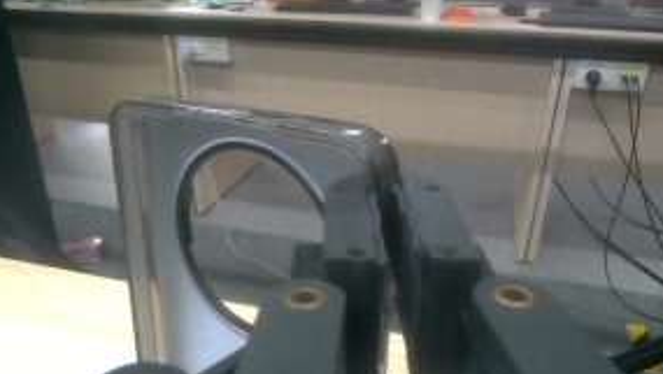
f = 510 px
### Compare the depth of point (650,256) and point (524,110). Which is farther?
point (650,256)

### What distance separates point (405,45) from the camera? Use m.
~1.02 metres

### Depth estimate for point (284,310), please. Use m.
~0.07 metres

### Depth ordering question: point (578,275) in front of point (361,358) relative to the camera? Reply YES or NO.
NO

